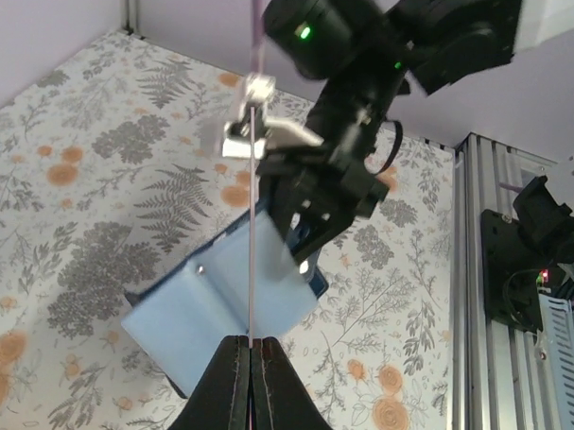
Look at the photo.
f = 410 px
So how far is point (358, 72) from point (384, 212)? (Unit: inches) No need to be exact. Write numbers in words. thirteen inches
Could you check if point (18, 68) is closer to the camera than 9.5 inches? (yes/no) no
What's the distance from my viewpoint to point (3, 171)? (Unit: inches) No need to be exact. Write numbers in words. twenty inches
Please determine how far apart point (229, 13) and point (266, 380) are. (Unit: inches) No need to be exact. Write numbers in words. thirty-three inches
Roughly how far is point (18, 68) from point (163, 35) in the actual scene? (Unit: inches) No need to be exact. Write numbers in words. thirteen inches
